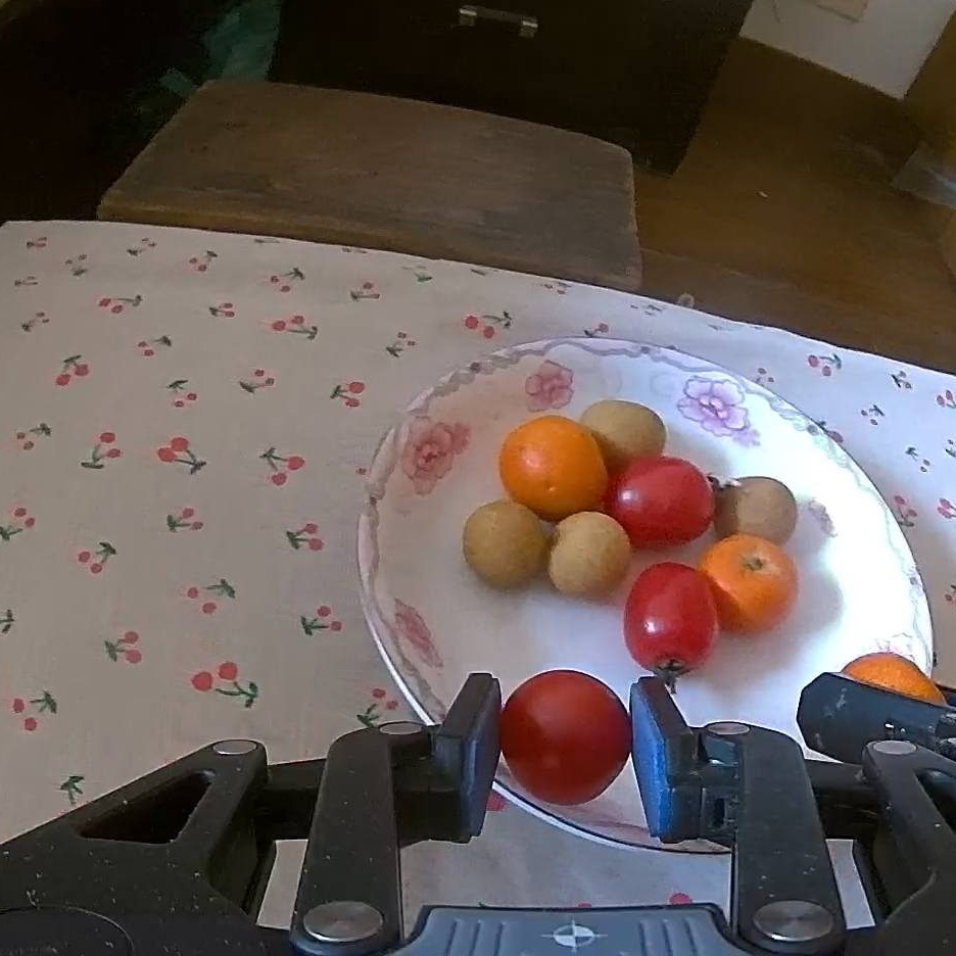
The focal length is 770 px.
Edge to edge, the red tomato near (566, 729) spans 2.6 centimetres.
The wooden stool near (254, 157) lies at roughly 34.4 centimetres from the camera.
The photo places the white floral plate near (441, 628) at a depth of 21.4 centimetres.
For the red tomato near (566, 729) versus the cherry-print cloth near (61, 550), the deeper object is the cherry-print cloth.
